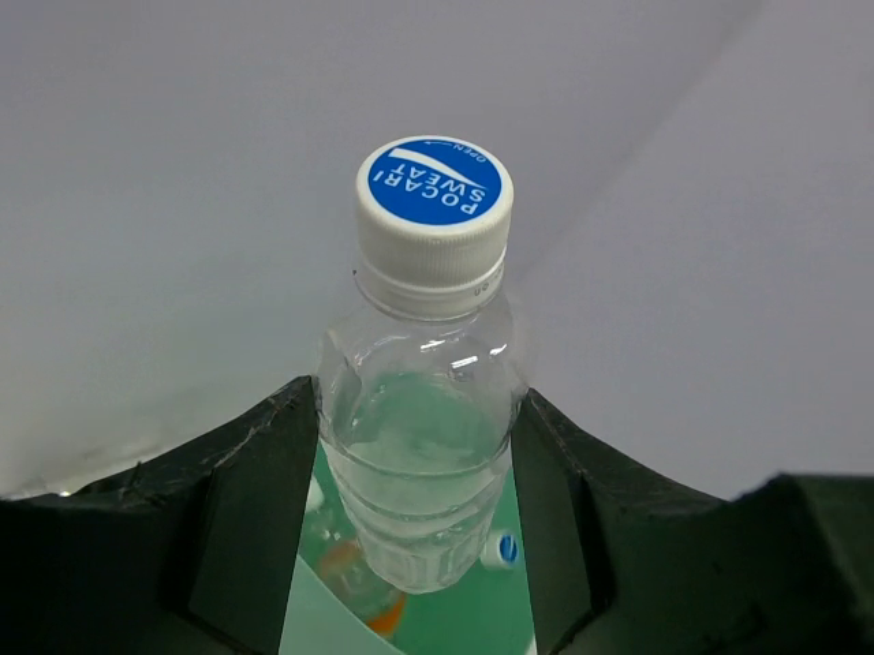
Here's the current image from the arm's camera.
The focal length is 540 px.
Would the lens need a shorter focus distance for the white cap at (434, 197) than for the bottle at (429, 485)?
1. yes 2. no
1. yes

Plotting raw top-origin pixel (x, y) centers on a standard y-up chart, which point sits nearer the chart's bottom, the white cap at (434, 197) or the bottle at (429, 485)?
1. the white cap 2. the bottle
1. the white cap

